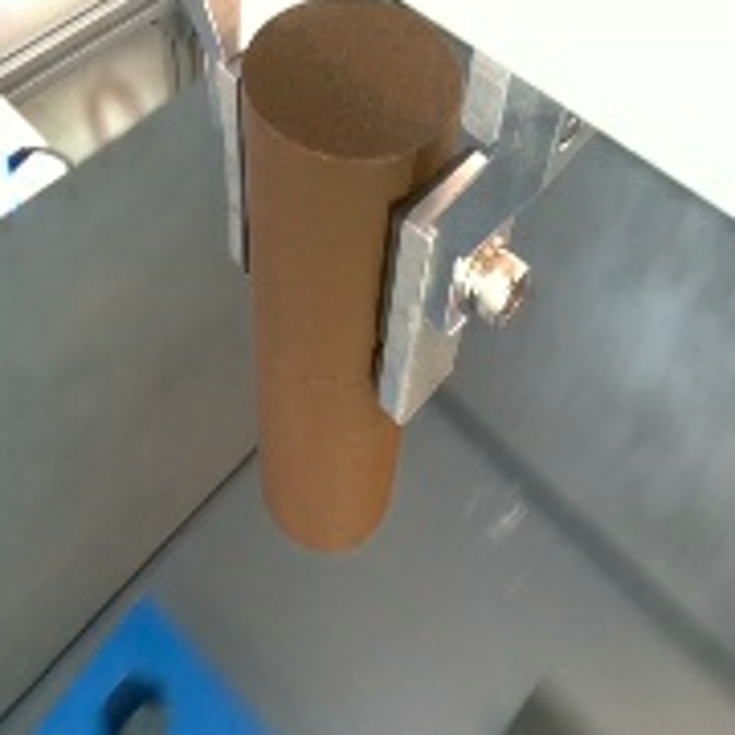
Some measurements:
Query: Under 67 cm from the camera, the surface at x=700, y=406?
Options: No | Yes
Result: Yes
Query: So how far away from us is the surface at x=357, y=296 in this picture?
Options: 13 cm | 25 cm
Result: 13 cm
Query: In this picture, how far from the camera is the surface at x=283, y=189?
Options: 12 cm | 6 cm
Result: 12 cm
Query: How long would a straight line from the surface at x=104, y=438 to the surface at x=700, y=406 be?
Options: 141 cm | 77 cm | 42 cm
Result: 42 cm
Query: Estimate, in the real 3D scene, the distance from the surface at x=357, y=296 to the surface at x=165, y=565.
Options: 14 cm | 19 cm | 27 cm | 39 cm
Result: 39 cm
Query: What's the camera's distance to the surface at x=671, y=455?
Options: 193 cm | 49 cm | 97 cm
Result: 49 cm
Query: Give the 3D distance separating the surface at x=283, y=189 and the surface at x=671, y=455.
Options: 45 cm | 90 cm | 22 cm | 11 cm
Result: 45 cm
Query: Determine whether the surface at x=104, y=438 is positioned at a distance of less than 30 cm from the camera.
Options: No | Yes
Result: No
